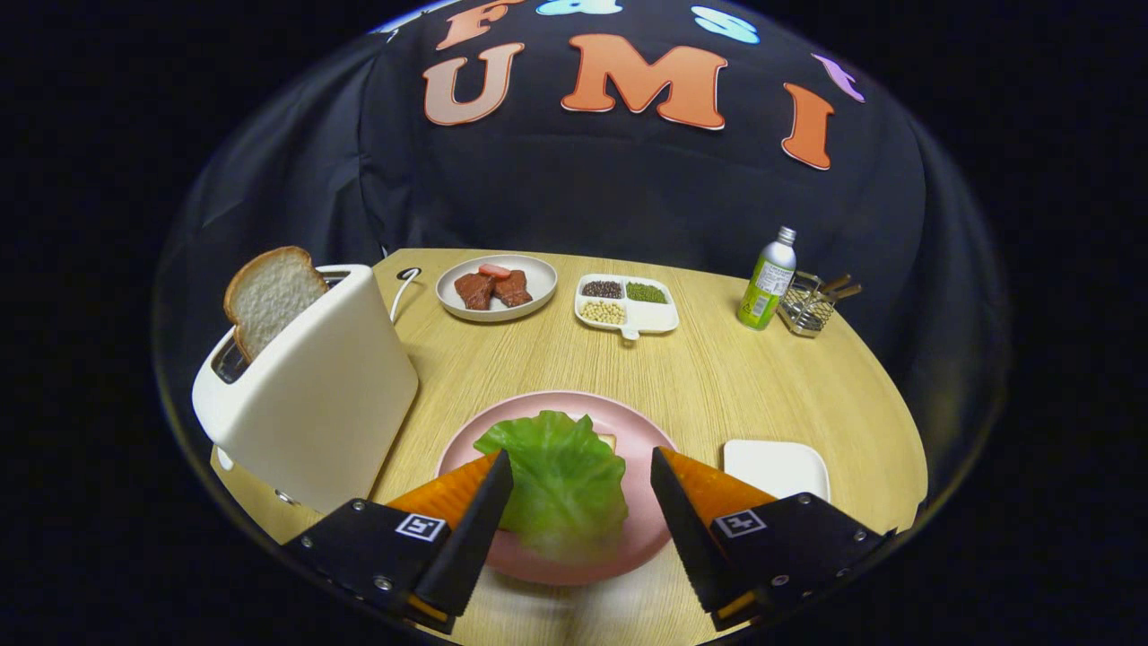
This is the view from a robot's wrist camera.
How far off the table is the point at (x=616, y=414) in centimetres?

About 2.5 cm.

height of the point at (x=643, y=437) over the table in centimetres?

About 2.1 cm.

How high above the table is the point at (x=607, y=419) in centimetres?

About 1.8 cm.

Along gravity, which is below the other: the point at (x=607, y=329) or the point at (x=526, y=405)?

The point at (x=607, y=329).

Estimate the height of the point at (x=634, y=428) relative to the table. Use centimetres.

About 2.3 cm.

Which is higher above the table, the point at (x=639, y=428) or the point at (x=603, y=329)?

The point at (x=639, y=428).

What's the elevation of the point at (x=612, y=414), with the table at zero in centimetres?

About 2.3 cm.

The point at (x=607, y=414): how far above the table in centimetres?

About 2.2 cm.

